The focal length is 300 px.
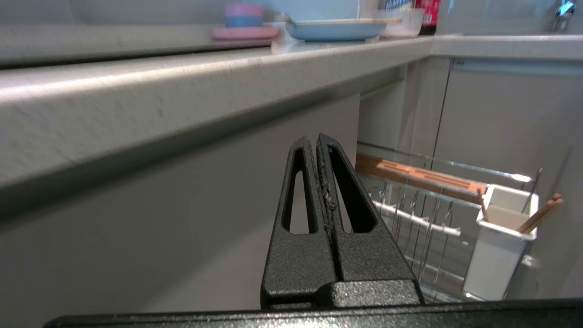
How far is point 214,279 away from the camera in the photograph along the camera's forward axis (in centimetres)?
31.7

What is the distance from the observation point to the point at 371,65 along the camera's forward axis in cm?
46.4

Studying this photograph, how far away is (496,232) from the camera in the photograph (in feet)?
1.542

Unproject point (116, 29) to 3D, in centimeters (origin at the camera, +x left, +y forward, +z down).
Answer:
(39.5, 67.5, -32.2)

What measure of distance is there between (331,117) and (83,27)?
0.587 m

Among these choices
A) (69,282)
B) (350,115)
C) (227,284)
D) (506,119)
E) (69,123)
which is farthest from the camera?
(506,119)

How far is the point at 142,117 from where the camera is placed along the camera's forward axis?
18.2 centimetres

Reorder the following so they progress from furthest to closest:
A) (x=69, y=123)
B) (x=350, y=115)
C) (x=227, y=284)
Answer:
(x=350, y=115), (x=227, y=284), (x=69, y=123)

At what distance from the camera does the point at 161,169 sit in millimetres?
239

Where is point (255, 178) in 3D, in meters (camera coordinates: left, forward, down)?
(0.037, 0.332, 0.010)

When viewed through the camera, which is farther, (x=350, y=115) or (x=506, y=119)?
(x=506, y=119)

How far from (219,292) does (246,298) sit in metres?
0.056

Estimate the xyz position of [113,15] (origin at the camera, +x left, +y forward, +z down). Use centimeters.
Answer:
(40.4, 67.7, -35.5)

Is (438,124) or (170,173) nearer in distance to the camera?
(170,173)

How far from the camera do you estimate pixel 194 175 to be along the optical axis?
0.266 meters

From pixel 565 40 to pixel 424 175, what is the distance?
0.364 metres

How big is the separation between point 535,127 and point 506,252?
34.8 cm

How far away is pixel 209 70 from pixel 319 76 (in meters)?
0.172

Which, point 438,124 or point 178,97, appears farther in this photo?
point 438,124

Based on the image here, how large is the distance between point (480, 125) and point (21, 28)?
1.000 m

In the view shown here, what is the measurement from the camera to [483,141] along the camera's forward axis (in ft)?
2.348

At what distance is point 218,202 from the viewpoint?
296 mm

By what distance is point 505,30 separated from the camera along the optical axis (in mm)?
985
